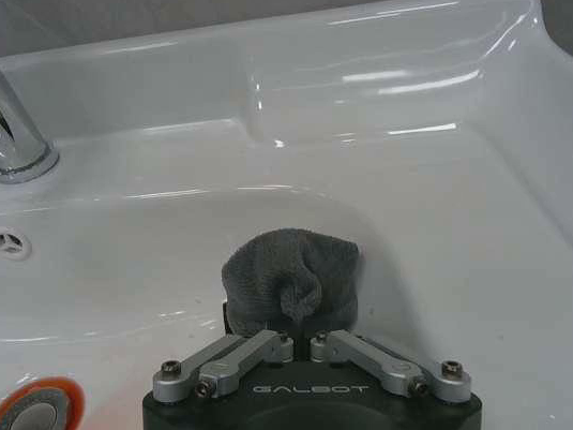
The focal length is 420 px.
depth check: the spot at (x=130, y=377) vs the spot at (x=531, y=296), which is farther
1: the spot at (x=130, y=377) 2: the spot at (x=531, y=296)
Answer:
1
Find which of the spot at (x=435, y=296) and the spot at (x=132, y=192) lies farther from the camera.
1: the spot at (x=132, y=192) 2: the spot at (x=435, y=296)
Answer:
1
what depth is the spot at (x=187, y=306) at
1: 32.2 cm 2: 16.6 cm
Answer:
1
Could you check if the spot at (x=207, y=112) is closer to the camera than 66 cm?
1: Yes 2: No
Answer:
1
